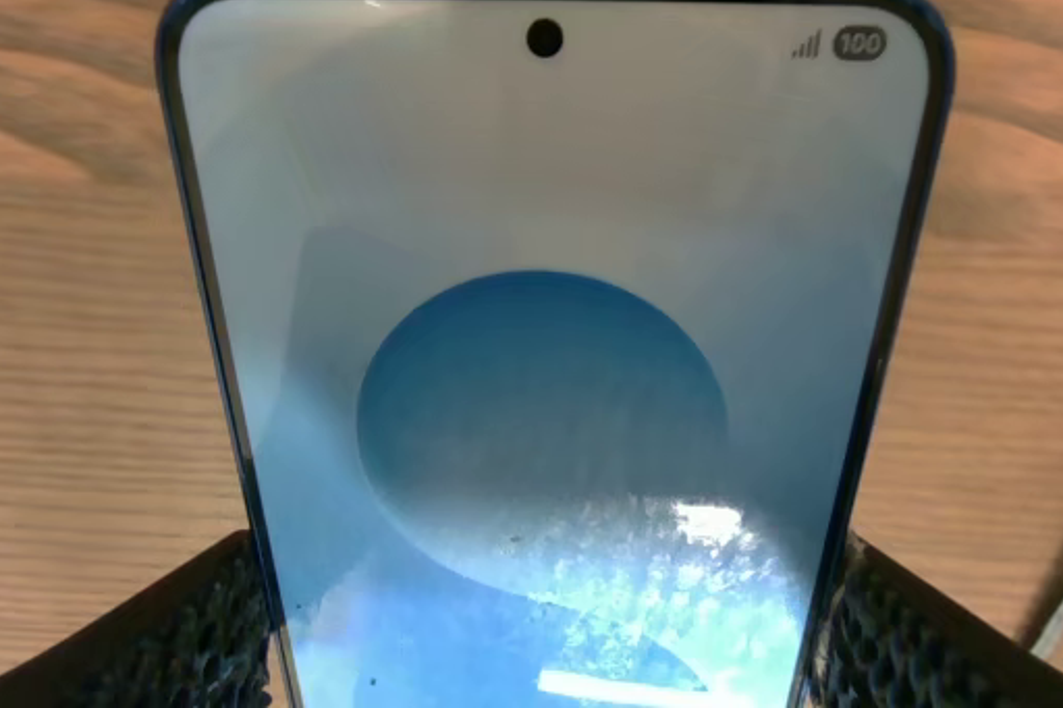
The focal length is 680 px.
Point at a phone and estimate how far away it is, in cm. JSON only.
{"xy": [557, 185], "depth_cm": 6.9}
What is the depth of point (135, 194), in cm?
12.8
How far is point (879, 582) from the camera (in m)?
0.078
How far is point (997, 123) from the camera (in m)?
0.125
